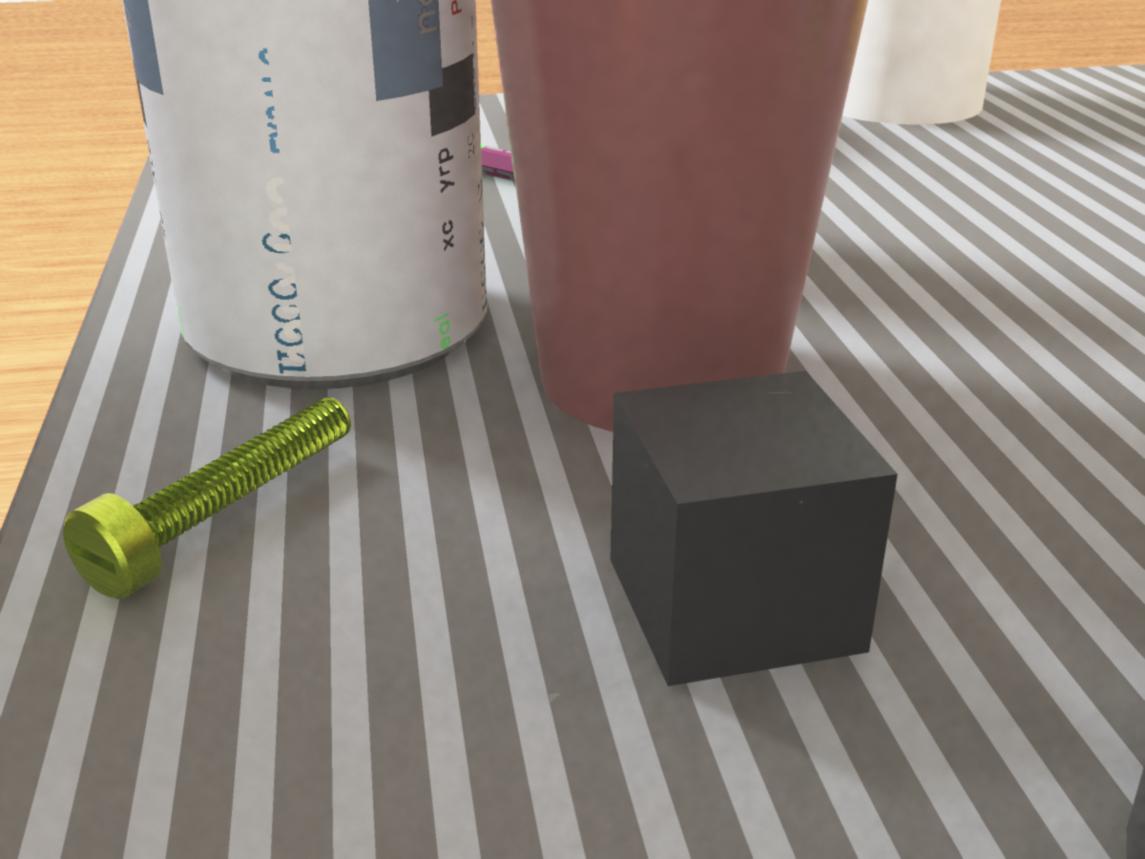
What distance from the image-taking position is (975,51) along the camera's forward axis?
1.315 ft

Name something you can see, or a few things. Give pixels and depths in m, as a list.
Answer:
- bolt [137,532]: 0.181 m

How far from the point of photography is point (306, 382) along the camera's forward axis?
240 mm

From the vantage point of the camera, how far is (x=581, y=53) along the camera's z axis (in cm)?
19.0

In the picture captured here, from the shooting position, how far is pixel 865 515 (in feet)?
0.535

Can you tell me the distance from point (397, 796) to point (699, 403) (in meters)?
0.069

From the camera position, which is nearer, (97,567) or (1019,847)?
(1019,847)

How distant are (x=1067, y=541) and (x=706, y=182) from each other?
83 mm

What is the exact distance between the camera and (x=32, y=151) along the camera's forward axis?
2.795 m

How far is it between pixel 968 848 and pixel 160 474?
14.6 cm

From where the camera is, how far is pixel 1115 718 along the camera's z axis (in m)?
0.164

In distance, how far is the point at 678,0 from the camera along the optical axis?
181mm

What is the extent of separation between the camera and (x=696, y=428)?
171 millimetres

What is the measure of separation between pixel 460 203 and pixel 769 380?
0.281 feet

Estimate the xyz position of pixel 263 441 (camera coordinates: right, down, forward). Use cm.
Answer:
(-5.2, 0.2, 20.6)

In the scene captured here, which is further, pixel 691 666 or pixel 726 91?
pixel 726 91

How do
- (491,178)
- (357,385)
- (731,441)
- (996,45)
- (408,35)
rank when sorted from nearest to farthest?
(731,441), (408,35), (357,385), (491,178), (996,45)

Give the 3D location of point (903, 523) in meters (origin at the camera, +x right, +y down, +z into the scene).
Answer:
(0.055, 0.016, 0.204)
